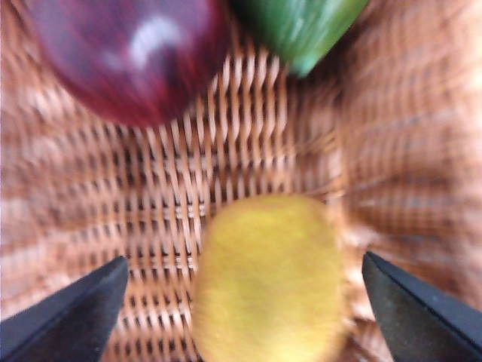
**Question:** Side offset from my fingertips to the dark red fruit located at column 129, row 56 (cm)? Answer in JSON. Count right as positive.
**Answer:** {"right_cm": -3.4}

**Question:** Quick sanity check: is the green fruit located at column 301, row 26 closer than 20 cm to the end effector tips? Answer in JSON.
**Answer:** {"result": true}

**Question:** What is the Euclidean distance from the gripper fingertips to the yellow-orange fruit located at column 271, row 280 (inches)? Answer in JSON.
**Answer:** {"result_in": 0.7}

